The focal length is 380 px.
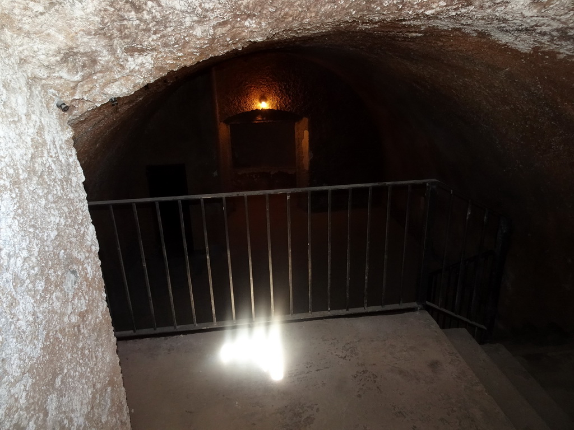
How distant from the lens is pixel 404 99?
16.5 ft

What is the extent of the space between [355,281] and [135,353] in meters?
3.47

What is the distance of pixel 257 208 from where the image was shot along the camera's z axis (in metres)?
8.38

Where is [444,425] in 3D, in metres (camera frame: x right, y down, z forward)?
(0.85, 1.14, 2.06)

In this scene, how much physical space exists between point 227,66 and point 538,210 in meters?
5.64

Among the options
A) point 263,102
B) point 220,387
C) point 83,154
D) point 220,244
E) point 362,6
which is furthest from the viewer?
point 263,102

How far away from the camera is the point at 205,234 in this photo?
2.70 m

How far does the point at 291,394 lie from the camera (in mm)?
2305

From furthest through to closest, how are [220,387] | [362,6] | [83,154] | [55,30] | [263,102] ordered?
1. [263,102]
2. [83,154]
3. [220,387]
4. [362,6]
5. [55,30]

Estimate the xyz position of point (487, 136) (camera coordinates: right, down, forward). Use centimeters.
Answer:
(194, -76, 368)

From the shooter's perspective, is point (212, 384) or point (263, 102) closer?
point (212, 384)

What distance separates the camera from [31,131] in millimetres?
1229

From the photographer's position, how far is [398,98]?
5266 millimetres

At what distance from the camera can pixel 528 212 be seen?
3.54m

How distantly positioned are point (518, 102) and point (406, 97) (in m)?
2.25

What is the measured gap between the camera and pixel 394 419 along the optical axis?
6.91 ft

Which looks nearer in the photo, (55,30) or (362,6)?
(55,30)

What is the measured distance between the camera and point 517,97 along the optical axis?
2.66 metres

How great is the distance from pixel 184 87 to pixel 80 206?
430 cm

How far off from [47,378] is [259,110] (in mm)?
7046

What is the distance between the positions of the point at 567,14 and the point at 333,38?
5.17 ft

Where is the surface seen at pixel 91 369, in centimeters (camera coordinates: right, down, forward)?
(-75, 60, 147)

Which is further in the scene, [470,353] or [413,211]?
[413,211]
